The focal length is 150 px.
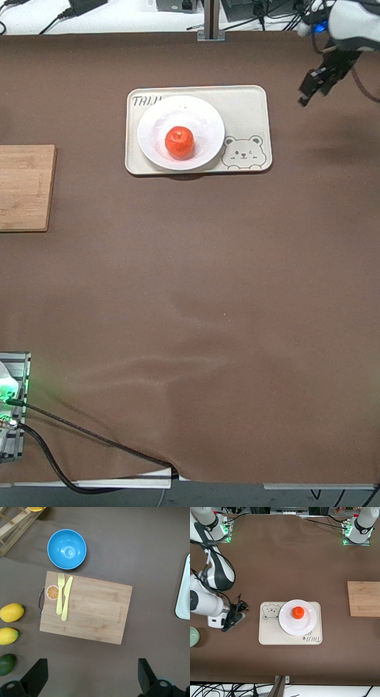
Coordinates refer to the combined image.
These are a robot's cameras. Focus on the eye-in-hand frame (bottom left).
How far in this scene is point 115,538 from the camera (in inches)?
22.71

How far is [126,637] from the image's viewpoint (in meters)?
0.618

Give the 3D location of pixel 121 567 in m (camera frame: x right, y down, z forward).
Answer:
(0.100, -0.134, 0.589)

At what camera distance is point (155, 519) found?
56.3cm

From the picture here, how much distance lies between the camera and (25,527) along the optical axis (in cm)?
57.1

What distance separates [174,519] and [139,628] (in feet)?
1.430

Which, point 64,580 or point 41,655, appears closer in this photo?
point 64,580

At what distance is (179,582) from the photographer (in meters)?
0.586

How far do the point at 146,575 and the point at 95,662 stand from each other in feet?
1.337

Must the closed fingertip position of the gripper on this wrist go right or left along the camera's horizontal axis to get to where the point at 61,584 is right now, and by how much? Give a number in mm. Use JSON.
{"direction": "left", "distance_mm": 125}

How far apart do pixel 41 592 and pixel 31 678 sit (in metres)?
0.525

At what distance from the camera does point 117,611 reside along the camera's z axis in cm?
59.4

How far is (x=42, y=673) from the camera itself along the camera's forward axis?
0.139 meters

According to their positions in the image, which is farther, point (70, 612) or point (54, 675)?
point (54, 675)

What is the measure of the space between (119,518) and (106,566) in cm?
18.1

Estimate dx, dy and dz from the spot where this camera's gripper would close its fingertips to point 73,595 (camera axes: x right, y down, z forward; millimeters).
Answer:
(-80, -89, 430)

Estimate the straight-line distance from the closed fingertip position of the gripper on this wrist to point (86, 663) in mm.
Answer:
512

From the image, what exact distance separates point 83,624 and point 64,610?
9.0 cm

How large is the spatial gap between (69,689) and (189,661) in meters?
0.521

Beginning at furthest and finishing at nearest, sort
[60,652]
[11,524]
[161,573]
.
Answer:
[60,652], [161,573], [11,524]

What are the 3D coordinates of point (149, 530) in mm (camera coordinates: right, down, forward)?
(206, -270, 569)

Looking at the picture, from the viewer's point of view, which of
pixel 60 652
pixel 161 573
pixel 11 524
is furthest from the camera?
pixel 60 652

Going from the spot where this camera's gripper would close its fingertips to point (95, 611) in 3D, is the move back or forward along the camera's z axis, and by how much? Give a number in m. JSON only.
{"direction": "forward", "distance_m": 0.434}

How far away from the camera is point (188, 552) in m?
0.572

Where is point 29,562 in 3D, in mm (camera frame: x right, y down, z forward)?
(-251, -149, 600)

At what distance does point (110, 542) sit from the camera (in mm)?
579

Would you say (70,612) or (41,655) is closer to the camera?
(70,612)
